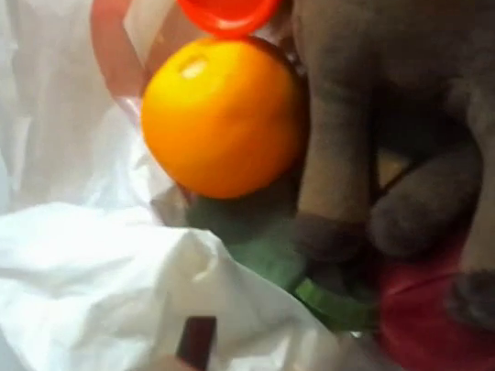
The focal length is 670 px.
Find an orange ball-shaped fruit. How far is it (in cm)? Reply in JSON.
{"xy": [222, 115], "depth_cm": 28.4}
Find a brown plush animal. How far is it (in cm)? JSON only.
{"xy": [401, 35], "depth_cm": 25.1}
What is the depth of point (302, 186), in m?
0.307
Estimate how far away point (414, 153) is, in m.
0.276
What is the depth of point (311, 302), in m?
0.289
